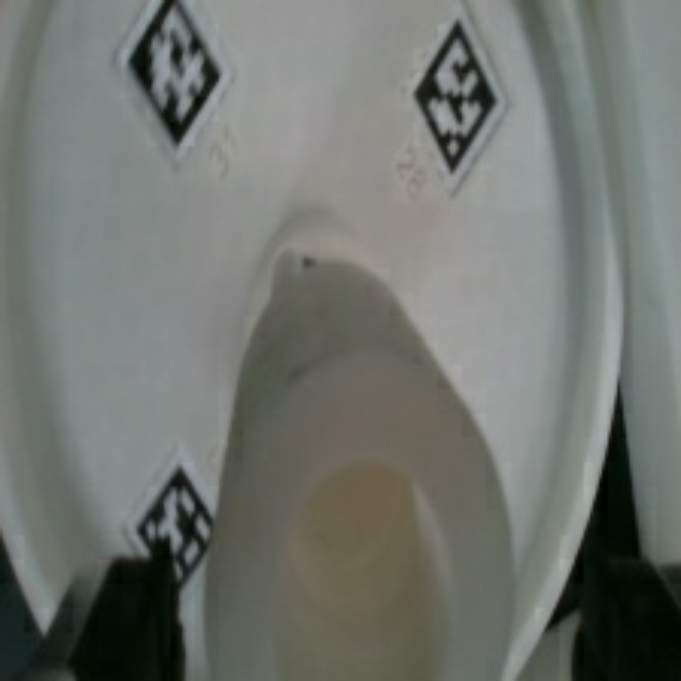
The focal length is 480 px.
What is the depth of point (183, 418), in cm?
16.1
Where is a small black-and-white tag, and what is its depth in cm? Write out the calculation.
Position in the image: (460, 101)
Endpoints: (421, 109), (498, 81)
Size in the image = sqrt((498 - 421)^2 + (109 - 81)^2) = 82 px
True size: about 2.6 cm
Distance = focal length * true size / size in the image = 480 * 2.6 / 82 = 15.2 cm
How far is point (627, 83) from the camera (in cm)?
14.1
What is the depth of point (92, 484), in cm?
16.0
